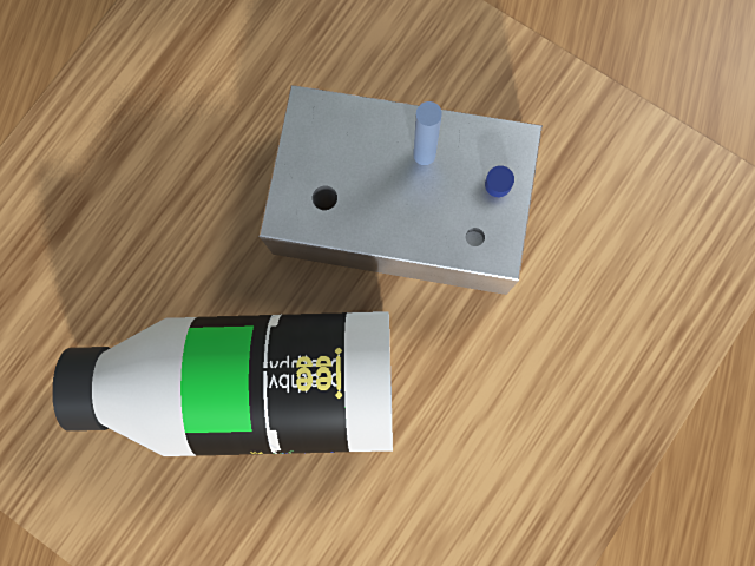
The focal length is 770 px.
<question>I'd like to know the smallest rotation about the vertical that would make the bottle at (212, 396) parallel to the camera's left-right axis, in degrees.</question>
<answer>1</answer>
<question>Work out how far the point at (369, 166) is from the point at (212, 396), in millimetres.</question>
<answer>99</answer>
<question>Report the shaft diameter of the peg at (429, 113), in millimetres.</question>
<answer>8</answer>
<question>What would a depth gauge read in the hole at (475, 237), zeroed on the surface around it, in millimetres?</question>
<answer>5</answer>
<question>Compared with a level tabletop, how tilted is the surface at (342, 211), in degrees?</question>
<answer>0</answer>
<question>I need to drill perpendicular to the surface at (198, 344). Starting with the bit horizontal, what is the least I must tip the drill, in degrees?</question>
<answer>59</answer>
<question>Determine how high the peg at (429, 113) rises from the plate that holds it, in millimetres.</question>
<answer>39</answer>
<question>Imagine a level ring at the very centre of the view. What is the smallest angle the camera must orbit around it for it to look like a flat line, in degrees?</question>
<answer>80</answer>
